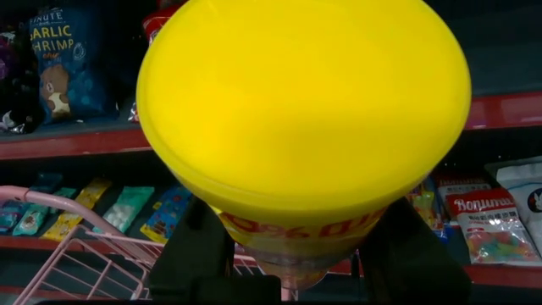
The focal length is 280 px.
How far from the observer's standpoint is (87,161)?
105.5cm

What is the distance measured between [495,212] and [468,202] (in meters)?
0.05

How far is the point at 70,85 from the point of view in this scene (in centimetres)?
52.7

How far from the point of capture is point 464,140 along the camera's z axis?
0.71 meters

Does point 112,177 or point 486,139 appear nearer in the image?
point 486,139

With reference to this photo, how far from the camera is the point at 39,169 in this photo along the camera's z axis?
47.33 inches

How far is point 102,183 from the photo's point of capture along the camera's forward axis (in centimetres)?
105.6

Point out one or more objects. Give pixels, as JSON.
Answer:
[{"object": "yellow-lidded can", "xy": [306, 110]}, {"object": "pink cart", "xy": [69, 267]}]

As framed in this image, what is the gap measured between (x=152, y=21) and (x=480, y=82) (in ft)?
1.85

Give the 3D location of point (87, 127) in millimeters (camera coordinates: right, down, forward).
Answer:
(-364, -62, 538)

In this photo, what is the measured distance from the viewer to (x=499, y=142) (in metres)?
0.71

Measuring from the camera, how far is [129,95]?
0.61m

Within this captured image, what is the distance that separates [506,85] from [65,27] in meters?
0.73

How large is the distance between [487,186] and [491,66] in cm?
41.6

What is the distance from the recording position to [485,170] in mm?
701

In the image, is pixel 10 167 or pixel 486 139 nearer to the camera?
pixel 486 139

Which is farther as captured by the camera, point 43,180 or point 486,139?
point 43,180

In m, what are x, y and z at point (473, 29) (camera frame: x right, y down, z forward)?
(0.343, -0.221, 0.468)
